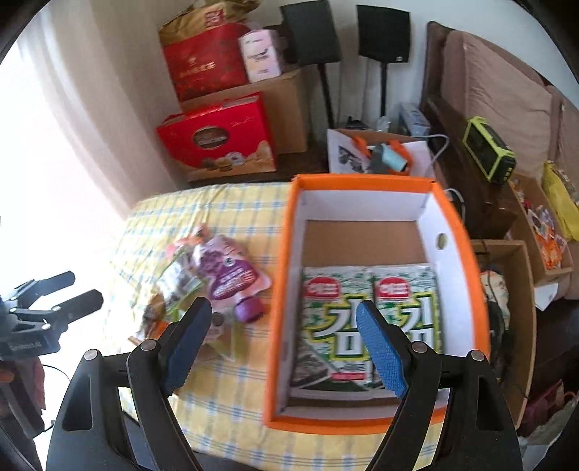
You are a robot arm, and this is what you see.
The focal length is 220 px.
Tell me the depth offset from pixel (396, 322) to pixel (316, 216). Report lengths in metres. Leave out the unit.
0.092
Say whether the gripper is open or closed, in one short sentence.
The gripper is open.
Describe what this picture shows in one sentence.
Black gripper jaws reach over a table with a checked cloth, where a pile of colourful packets sits beside an orange-rimmed box containing two green and red packages, with cardboard boxes and speakers in the background.
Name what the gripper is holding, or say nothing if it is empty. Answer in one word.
Nothing
Okay, pixel (130, 211) versus the orange box at (282, 290): which one's closer to the camera?
orange box at (282, 290)
